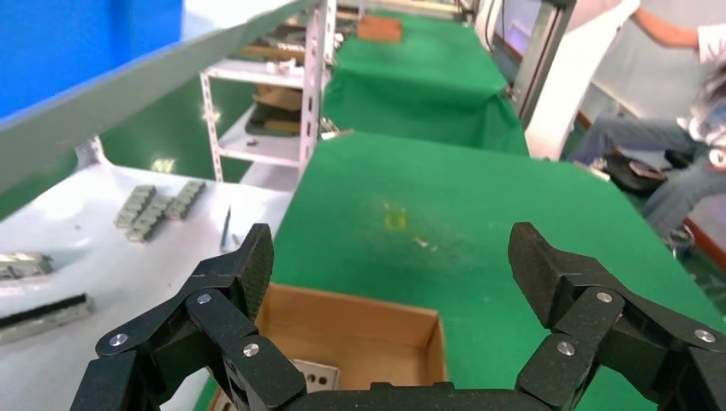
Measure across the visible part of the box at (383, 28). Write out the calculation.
True size ≈ 19.3 cm
Edges: (358, 27), (402, 30)
Size in pixels = √((402 − 358)² + (30 − 27)²) = 44 px
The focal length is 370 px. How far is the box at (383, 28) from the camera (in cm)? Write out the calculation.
Distance = focal length × true size / size in pixels = 370 × 19.3 / 44 = 162.3 cm
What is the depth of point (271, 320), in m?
0.38
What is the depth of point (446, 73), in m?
1.27
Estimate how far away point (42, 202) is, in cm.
68.1
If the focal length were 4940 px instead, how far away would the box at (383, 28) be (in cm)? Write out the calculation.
Distance = focal length × true size / size in pixels = 4940 × 19.3 / 44 = 2166.9 cm
